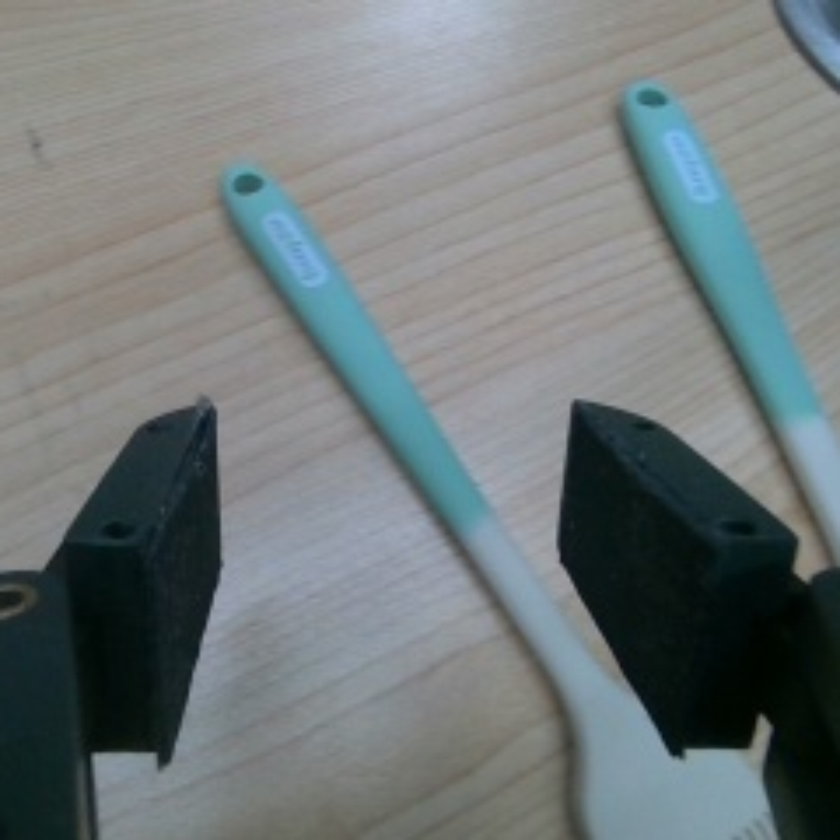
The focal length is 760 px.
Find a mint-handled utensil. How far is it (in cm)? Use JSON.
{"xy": [684, 180], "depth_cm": 18.9}
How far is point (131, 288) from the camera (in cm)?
18.4
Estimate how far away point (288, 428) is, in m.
0.17
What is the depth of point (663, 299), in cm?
18.3
